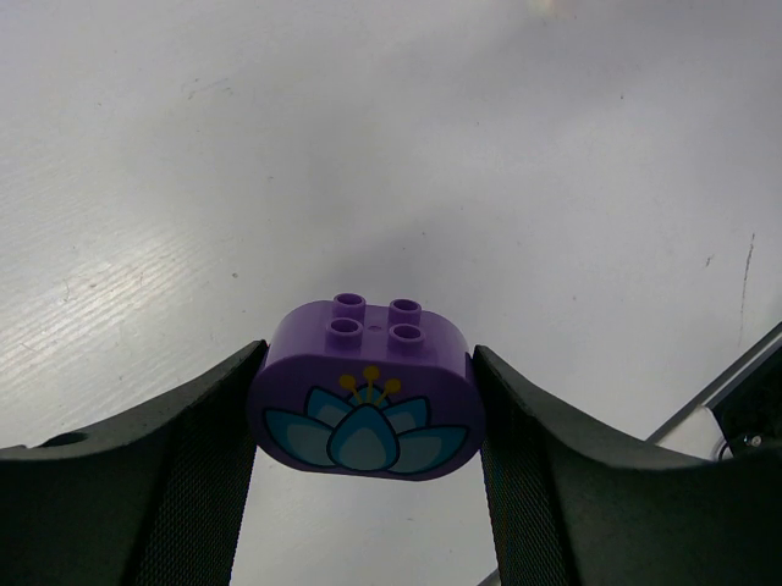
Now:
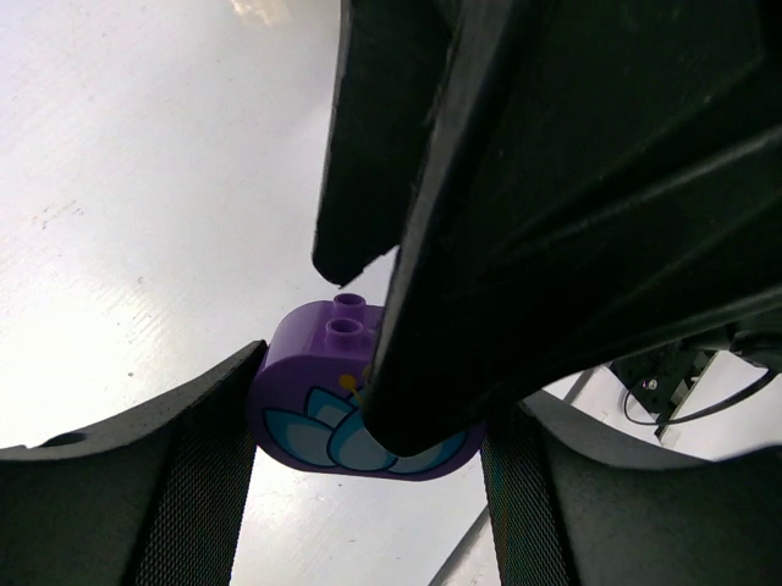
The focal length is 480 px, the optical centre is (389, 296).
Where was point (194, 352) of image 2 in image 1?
[304, 271]
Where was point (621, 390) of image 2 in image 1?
[718, 439]
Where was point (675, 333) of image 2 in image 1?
moved
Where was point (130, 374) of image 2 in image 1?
[234, 275]
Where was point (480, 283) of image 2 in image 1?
moved
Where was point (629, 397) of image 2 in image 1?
[726, 449]
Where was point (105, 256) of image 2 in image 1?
[242, 145]
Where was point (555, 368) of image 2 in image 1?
moved
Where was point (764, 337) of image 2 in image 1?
out of view
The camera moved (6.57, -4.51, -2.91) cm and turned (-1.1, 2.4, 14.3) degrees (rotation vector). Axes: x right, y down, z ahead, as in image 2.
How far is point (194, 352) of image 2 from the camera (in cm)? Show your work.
Match in image 1: (304, 271)
Lens distortion: small
Without the rotation = (304, 271) rotated by (1.1, -2.4, -14.3) degrees = (278, 286)
Parallax in x = 278 - 194 = 84 px
Pixels from centre = 278 - 389 = -111 px
Depth = (focal length * move right - pixels from centre * move ahead) / parallax = (480 * 6.57 - (-111) * (-2.91)) / 84 = (3153.6 - 323.01) / 84 = 2830.59 / 84 = 33.7 cm
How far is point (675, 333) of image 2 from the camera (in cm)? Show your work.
Match in image 1: it moved, so can't triangulate
Depth by eye ~ 6.7 cm
